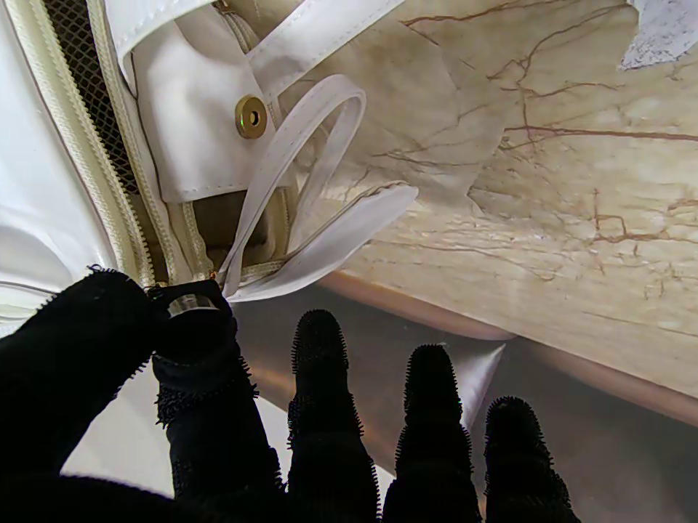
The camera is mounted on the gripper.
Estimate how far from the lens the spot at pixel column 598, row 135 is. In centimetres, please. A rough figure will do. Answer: 16
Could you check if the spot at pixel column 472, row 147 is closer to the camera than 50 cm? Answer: yep
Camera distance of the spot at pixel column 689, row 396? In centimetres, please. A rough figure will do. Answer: 40
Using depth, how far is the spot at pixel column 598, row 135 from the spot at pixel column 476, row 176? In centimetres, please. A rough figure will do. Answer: 7
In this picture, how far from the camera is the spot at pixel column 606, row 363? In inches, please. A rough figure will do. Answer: 17
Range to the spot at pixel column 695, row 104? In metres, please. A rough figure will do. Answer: 0.13
